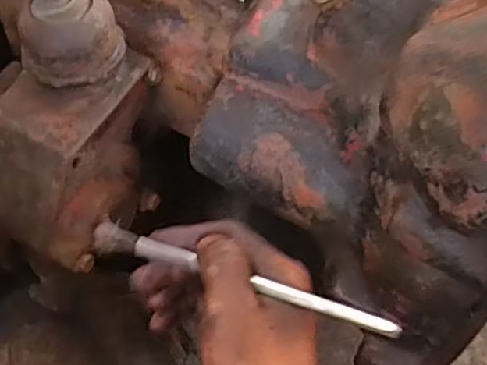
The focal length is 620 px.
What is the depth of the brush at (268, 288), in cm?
31.2
